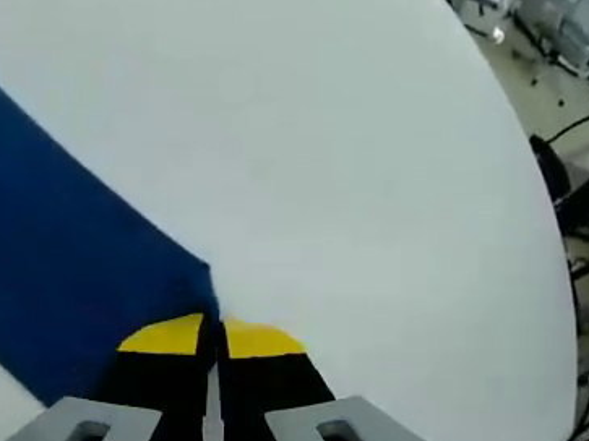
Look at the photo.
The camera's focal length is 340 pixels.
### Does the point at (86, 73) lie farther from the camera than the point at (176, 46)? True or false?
false

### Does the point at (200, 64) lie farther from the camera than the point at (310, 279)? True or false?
true

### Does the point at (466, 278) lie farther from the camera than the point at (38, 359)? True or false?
true

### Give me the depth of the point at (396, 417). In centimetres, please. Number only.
12.8

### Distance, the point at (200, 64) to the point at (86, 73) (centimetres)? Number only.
7.3

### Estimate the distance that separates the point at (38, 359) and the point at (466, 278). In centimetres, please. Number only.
20.0

